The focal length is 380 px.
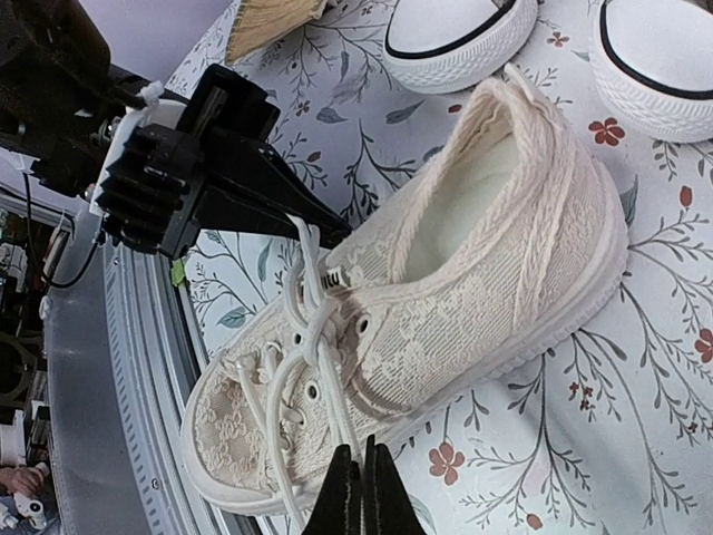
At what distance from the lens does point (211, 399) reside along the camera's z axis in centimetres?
17.6

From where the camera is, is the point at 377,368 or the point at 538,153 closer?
the point at 538,153

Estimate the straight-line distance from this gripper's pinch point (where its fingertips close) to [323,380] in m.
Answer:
0.03

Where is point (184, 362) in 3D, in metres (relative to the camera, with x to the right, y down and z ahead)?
(-0.147, 0.082, 0.291)

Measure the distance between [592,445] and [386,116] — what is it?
0.21 m

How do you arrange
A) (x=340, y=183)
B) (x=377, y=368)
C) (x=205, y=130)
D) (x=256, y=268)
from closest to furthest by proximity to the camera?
(x=377, y=368) < (x=205, y=130) < (x=340, y=183) < (x=256, y=268)

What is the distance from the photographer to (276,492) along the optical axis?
140 millimetres

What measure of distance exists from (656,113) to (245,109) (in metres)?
0.19

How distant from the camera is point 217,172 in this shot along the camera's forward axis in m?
0.16

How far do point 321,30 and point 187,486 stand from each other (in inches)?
15.67

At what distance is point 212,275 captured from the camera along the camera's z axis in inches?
11.03

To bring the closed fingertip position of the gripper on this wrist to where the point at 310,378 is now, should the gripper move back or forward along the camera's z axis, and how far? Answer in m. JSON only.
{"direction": "forward", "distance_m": 0.041}

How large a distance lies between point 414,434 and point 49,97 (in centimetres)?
23.0

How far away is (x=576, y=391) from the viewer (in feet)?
0.42

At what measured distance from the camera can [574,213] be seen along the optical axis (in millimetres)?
89

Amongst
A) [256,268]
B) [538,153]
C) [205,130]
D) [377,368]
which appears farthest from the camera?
[256,268]

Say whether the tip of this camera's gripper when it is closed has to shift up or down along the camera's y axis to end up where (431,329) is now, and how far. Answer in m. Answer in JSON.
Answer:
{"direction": "up", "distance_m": 0.034}

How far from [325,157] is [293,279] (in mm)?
113

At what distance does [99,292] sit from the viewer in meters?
0.43

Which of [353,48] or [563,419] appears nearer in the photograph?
[563,419]

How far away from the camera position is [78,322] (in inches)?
18.80

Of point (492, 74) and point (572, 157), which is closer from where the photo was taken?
point (572, 157)

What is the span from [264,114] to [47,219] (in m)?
0.71

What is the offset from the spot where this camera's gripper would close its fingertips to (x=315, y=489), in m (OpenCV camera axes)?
(-0.018, 0.034, 0.035)

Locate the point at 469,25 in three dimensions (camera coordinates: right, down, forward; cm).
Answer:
(5.5, -11.8, 15.6)

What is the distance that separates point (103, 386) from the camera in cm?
36.8

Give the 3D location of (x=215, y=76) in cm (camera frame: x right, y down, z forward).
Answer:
(-6.7, -8.9, 15.5)
